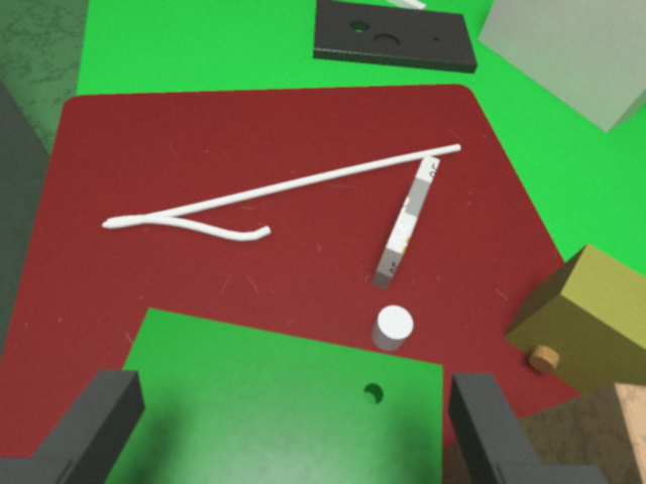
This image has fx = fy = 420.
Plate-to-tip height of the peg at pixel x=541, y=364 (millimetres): 9
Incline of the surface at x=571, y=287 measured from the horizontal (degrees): 1
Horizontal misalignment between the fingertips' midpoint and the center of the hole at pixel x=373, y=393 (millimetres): 40
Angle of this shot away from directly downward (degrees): 33
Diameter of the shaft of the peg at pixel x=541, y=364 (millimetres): 15
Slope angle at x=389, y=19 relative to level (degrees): 0
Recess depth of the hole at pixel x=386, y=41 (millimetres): 4
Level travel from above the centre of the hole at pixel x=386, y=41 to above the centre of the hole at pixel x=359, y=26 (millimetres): 36
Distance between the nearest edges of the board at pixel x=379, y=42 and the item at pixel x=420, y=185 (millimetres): 173
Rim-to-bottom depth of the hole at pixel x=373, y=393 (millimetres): 17
